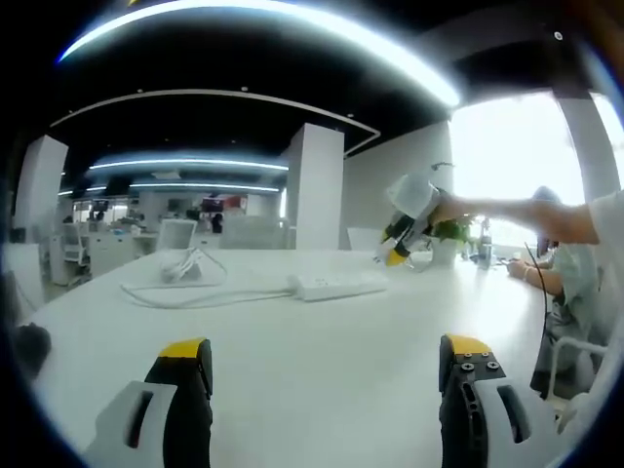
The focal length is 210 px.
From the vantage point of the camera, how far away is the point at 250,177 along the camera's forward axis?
4.427 meters

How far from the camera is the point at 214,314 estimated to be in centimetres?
25.0

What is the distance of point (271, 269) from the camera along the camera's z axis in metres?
0.589

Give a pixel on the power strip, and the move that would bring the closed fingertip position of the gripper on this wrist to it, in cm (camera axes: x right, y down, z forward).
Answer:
[336, 285], offset (3.0, 2.1, 24.5)

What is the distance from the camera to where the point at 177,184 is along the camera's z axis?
3.772 meters

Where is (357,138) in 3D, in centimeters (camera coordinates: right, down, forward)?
(61.6, -184.4, 318.9)

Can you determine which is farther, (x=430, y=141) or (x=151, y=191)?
(x=151, y=191)

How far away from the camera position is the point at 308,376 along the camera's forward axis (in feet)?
0.488

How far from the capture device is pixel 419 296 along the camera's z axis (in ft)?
1.244

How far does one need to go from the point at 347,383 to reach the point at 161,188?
17.323 ft

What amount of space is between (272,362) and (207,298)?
0.198 meters

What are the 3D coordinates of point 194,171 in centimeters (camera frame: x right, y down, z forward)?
(-292.3, -172.0, 387.3)

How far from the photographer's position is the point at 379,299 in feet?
1.196

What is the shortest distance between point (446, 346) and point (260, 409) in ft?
0.413

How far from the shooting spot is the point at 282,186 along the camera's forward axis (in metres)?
4.767

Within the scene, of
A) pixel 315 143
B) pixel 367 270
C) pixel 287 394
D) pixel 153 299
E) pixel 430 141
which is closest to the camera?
pixel 287 394

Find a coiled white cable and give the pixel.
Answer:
(175, 288)

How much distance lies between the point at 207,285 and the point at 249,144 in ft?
12.360

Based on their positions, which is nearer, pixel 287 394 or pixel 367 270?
pixel 287 394
